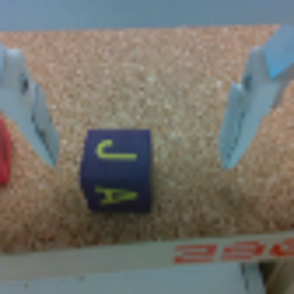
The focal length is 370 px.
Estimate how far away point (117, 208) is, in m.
0.200
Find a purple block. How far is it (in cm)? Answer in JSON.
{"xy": [117, 173], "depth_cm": 17.4}
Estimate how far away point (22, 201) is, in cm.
21.4
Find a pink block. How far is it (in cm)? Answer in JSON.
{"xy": [8, 152], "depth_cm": 22.1}
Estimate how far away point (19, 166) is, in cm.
22.9
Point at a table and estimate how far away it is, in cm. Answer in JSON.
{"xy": [166, 71], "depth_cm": 27.7}
